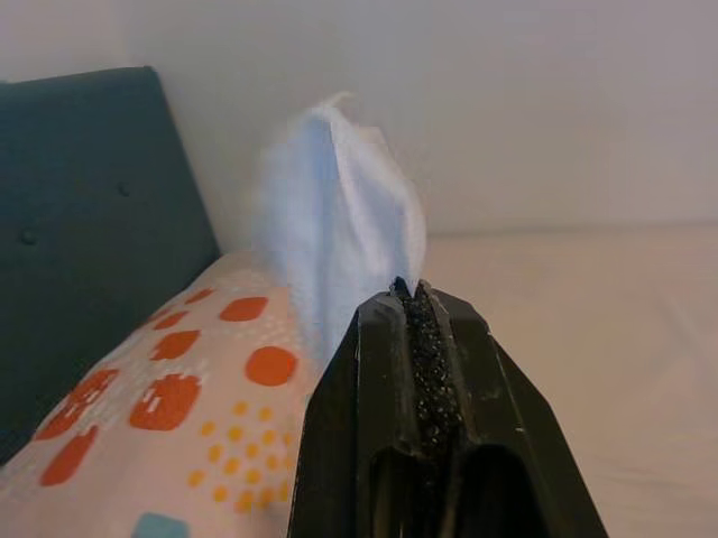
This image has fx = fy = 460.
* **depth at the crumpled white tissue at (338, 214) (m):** 0.12
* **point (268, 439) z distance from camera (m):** 0.44
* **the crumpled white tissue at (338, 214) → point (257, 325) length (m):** 0.46
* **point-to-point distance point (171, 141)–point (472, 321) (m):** 1.04
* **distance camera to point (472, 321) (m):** 0.08
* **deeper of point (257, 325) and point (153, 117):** point (153, 117)
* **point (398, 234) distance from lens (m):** 0.11
